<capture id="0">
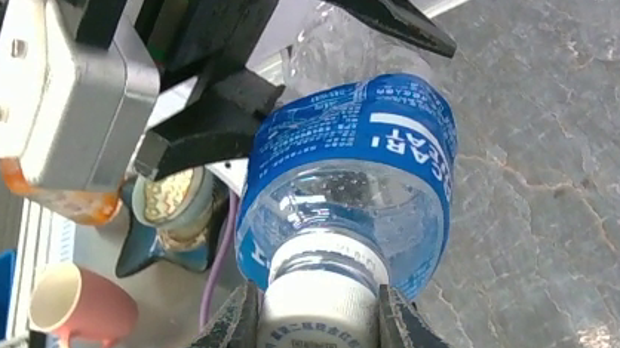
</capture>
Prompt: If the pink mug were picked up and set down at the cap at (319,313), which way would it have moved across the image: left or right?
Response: Right.

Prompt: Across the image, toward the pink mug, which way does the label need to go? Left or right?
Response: Left.

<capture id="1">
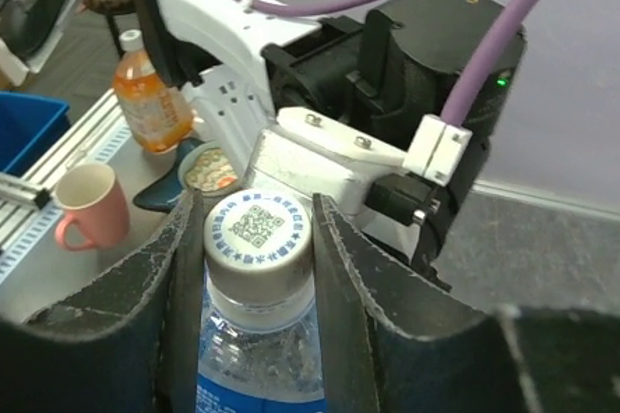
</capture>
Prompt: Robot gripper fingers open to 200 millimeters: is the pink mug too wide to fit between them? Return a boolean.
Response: False

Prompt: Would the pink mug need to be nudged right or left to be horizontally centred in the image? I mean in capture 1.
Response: Right.

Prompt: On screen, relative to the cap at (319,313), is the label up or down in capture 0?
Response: Up.

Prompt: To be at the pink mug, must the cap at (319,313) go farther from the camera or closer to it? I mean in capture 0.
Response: Farther.

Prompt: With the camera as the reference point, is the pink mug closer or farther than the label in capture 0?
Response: Farther.

